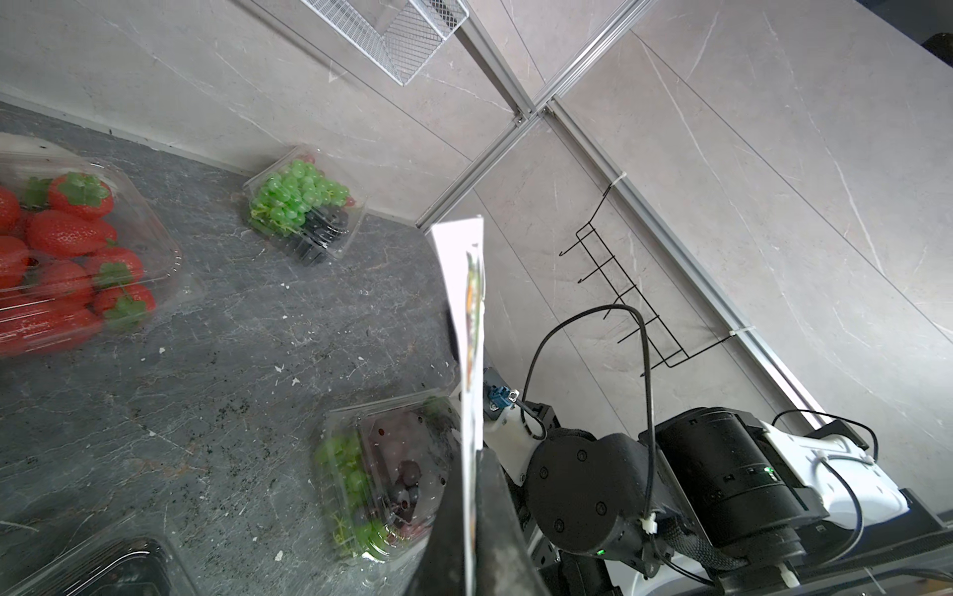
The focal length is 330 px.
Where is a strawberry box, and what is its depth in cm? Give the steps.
Pixel: (91, 257)
Opposite edges: (98, 161), (98, 335)
Size in pixels = 335 − 161 = 174 px
Physical size ≈ 15.3 cm
Depth = focal length × physical size ÷ size in pixels = 330 × 15.3 ÷ 174 = 29.0 cm
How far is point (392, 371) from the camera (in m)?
0.554
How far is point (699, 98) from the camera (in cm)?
71.0
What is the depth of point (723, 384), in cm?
66.3
